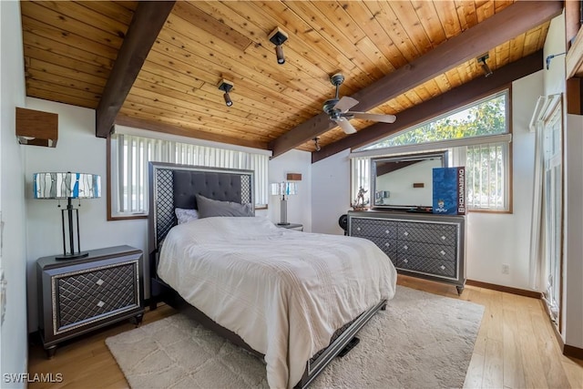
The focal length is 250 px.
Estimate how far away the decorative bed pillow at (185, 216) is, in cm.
322.5
